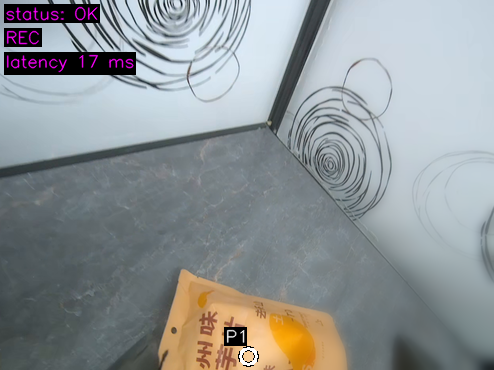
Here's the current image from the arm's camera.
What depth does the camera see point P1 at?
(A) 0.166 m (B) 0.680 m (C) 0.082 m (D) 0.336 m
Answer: (D)
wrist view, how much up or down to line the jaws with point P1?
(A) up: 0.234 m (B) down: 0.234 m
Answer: (B)
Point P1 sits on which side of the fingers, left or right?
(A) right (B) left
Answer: (B)
